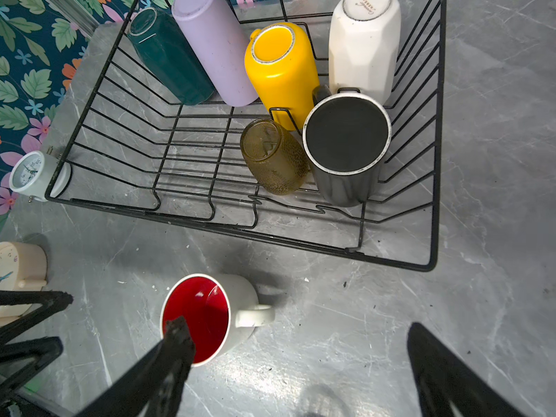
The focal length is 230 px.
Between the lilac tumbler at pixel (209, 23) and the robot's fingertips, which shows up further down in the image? The robot's fingertips
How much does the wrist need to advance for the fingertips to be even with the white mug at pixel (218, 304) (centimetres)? 16.3 centimetres
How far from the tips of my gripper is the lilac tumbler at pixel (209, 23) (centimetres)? 31.6 centimetres
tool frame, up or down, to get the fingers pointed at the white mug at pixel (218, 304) Down
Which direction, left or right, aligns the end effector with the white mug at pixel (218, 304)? Left
